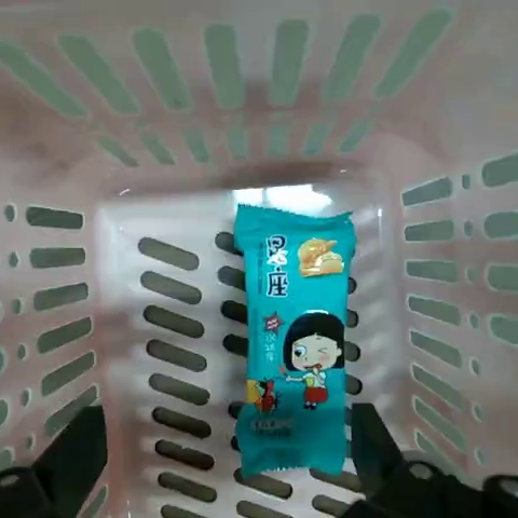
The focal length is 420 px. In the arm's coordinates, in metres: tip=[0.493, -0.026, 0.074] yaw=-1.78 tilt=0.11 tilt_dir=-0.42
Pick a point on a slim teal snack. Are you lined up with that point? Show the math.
Slim teal snack: at (294, 340)
Where the gripper would land: (236, 362)
Offset right in the image ~ 0.027 m
Offset up in the image ~ 0.019 m
Image right, in the arm's axes = (cos(yaw), sin(yaw)) = (cos(-1.78), sin(-1.78)) = (-0.208, -0.978)
Image up, in the arm's axes = (-sin(yaw), cos(yaw)) = (0.978, -0.208)
Move = offset right * image right + offset up * image up = 0.027 * (-0.208, -0.978) + 0.019 * (0.978, -0.208) = (0.013, -0.030) m
New position = tip + move = (0.493, -0.026) + (0.013, -0.030) = (0.506, -0.056) m
Length of the move = sqrt(0.013**2 + (-0.030)**2) = 0.033 m
Lined up (within 0.02 m)? 0.033 >= 0.02, so no
